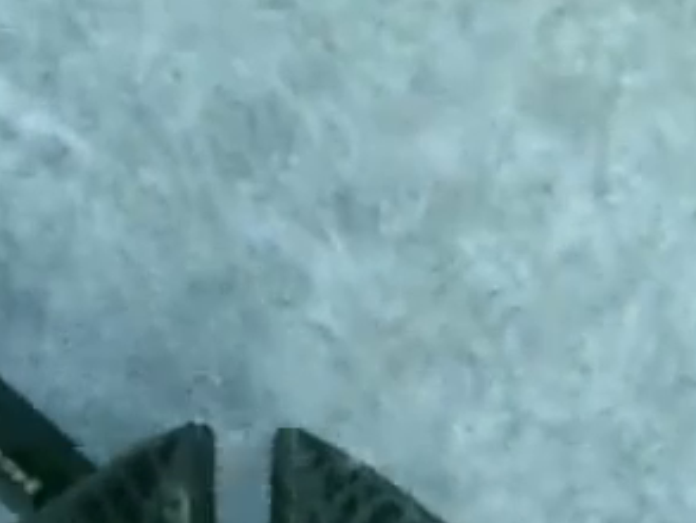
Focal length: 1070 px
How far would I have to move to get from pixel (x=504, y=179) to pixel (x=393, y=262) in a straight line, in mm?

16 millimeters or so.

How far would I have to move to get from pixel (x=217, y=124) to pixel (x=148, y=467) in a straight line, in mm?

38 millimeters or so.

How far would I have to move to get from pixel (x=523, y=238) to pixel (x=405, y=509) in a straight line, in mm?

34 millimeters or so.

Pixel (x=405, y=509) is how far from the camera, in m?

The depth is 0.110 meters.

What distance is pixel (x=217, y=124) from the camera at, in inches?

Roughly 4.6 inches.

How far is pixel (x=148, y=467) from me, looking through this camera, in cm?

Roughly 11.3 centimeters from the viewpoint.

